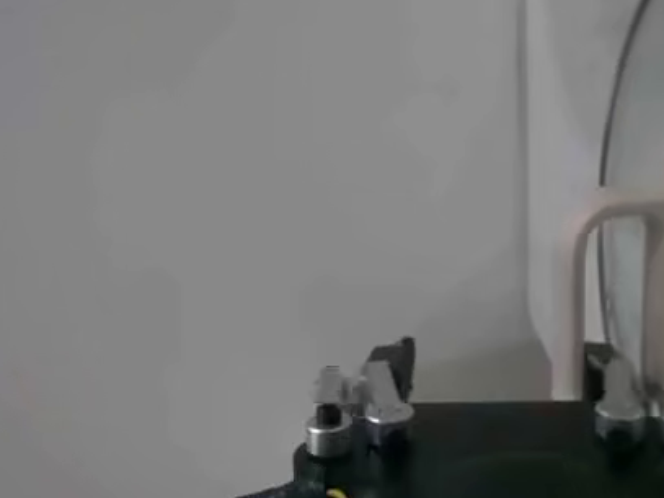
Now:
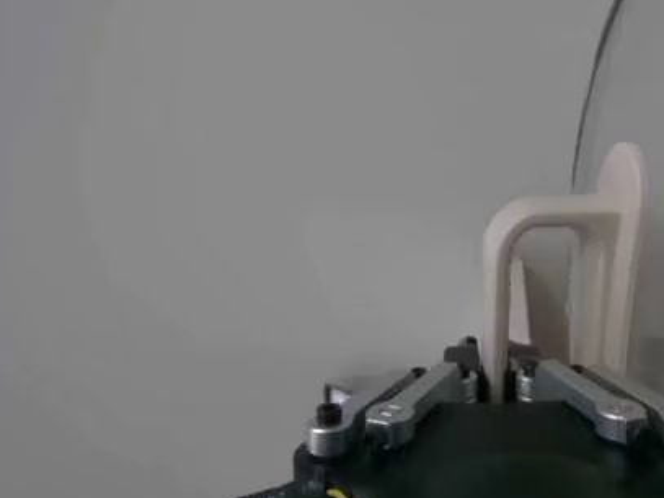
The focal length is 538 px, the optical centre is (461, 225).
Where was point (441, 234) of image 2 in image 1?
[266, 379]
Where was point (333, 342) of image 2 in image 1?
out of view
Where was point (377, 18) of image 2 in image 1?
[140, 162]
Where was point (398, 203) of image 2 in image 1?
[210, 352]
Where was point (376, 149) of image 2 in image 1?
[171, 296]
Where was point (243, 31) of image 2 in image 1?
[5, 198]
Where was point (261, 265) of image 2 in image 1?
[71, 459]
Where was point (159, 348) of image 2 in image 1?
out of view
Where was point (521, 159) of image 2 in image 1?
[326, 278]
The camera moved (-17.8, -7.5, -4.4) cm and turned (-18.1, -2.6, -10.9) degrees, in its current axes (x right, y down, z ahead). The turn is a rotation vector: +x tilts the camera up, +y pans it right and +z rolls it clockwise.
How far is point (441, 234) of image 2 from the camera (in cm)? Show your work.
In image 1: (266, 379)
Lens distortion: small
With the camera's turn undone = (266, 379) rotated by (18.1, 2.6, 10.9) degrees = (290, 170)
Parallax in x = 290 - 441 = -151 px
Pixels from centre = 290 - 461 = -171 px
Depth = (focal length * move right - pixels from centre * move ahead) / parallax = (538 * (-17.8) - (-171) * (-4.4)) / (-151) = (-9576.4 - 752.4) / (-151) = -10328.8 / (-151) = 68.4 cm
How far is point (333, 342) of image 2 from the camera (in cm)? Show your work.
In image 1: out of view, so can't triangulate
Depth ≈ 80.0 cm
